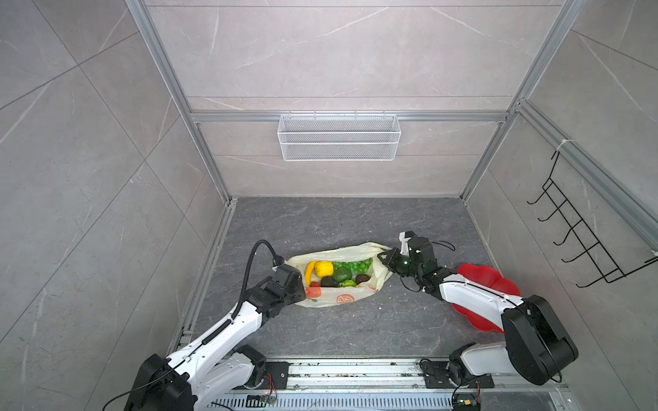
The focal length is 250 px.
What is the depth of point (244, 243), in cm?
106.4
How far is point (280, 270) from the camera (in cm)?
64.5
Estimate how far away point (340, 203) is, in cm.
120.8
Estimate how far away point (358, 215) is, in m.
1.163
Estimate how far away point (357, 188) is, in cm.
122.9
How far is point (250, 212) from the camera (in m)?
1.170
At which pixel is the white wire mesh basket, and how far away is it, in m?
(357, 140), 0.902 m
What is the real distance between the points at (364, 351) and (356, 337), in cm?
4.9
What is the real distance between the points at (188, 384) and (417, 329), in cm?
68.7
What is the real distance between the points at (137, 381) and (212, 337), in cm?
12.0
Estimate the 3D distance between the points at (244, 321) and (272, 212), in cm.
70.2
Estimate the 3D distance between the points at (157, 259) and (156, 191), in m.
0.218
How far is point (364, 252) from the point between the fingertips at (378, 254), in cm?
5.6
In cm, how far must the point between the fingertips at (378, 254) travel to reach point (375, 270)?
6.9
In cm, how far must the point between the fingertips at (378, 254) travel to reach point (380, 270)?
6.9
